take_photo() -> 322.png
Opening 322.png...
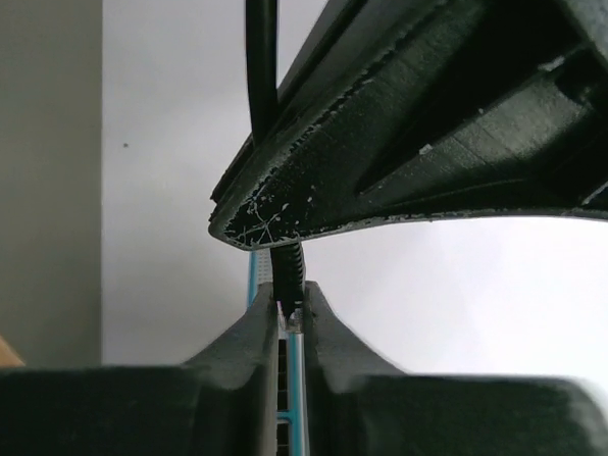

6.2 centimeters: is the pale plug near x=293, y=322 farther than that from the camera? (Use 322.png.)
yes

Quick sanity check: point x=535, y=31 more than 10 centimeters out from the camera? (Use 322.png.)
no

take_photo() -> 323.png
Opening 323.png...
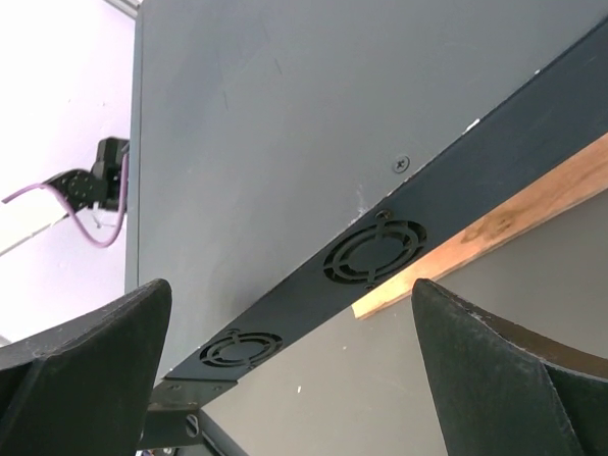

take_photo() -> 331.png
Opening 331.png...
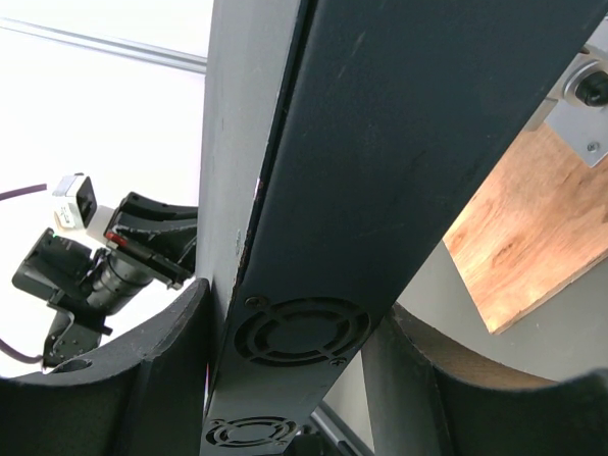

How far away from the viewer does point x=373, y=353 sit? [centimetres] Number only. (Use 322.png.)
8.1

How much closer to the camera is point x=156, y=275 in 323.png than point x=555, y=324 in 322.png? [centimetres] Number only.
43.1

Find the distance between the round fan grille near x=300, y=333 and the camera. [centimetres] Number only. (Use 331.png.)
10.7

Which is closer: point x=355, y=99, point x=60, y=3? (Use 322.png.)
point x=355, y=99

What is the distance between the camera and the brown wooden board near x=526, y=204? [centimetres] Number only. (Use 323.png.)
38.1

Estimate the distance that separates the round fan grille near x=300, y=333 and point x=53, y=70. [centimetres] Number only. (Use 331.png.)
97.0

